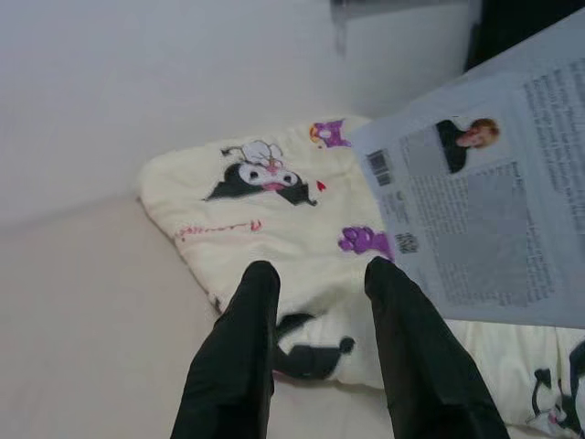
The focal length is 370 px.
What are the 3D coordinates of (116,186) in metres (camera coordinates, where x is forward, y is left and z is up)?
(0.774, 0.371, 0.065)

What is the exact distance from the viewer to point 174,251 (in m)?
0.632

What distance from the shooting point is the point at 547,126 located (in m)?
0.191

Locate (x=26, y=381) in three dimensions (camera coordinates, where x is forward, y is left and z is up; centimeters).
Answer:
(45.1, 32.7, -20.1)

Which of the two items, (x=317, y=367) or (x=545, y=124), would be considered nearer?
(x=545, y=124)

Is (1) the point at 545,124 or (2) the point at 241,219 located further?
(2) the point at 241,219

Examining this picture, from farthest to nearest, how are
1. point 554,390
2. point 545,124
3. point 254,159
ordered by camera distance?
point 254,159 > point 554,390 > point 545,124

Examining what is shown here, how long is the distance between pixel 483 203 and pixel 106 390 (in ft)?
1.470

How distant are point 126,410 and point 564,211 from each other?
0.452 m

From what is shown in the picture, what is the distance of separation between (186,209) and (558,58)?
57.6 centimetres

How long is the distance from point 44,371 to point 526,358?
0.553m

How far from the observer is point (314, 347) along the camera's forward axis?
1.301ft

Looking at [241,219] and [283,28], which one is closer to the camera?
[241,219]

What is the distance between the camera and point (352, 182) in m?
0.736

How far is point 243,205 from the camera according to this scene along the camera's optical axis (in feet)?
2.134

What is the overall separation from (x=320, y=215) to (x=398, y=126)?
0.380 metres

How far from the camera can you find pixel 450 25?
40.21 inches

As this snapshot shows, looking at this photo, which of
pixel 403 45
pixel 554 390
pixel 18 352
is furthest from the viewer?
pixel 403 45

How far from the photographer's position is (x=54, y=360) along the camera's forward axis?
47.2cm

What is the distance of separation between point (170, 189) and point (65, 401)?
387 millimetres

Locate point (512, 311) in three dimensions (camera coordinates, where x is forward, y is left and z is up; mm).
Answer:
(239, -142, -61)

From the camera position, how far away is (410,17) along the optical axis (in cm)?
94.1

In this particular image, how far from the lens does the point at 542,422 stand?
358mm
